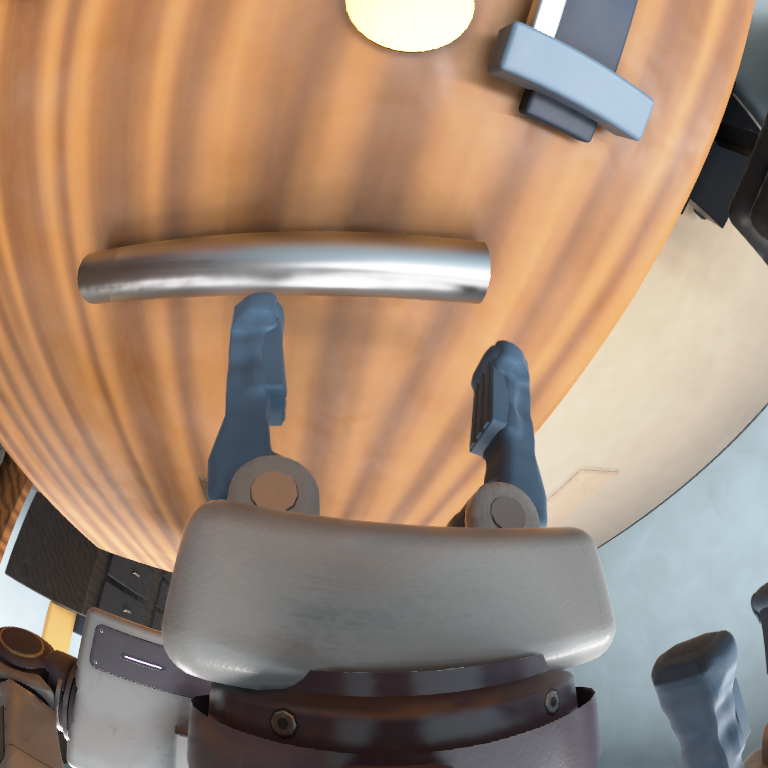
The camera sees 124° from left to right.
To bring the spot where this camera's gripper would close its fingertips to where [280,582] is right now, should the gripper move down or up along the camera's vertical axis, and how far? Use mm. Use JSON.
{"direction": "down", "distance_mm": 40}

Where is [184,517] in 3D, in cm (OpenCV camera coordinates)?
(-22.4, 15.0, 33.6)

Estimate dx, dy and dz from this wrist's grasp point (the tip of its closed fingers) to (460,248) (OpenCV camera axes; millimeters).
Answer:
(28, -35, 1)

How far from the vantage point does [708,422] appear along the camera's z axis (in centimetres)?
153.3

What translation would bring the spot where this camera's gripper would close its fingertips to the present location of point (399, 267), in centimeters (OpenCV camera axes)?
(0.5, -2.7, 0.0)

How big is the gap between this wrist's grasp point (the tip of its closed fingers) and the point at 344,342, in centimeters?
5.8

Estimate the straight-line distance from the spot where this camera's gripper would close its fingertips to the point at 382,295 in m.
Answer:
0.021

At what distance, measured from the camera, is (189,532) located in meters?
0.041

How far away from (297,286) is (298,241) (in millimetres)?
17

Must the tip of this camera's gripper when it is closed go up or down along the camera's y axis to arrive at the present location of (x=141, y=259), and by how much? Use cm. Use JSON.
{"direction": "up", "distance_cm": 3.6}

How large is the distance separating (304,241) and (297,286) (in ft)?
0.056

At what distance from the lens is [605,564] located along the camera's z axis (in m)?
2.766

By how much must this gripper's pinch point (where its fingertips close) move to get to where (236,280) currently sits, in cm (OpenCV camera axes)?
(-5.6, -2.4, 0.0)

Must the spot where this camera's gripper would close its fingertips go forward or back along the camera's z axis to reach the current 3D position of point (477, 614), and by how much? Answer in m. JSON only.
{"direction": "back", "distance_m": 0.081}

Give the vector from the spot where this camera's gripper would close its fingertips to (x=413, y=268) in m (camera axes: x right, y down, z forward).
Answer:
(0.010, -0.026, 0.000)

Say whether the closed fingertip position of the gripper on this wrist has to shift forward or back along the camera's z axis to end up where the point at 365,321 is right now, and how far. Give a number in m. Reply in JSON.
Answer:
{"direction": "forward", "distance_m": 0.046}

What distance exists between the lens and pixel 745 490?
1.533 m

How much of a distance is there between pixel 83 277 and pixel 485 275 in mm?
174

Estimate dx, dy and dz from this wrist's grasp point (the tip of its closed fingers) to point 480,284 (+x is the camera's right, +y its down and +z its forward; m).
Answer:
(0.036, -0.022, 0.003)

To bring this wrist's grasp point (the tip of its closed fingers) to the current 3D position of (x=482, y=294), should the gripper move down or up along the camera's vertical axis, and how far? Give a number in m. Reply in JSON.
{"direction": "up", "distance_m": 0.019}
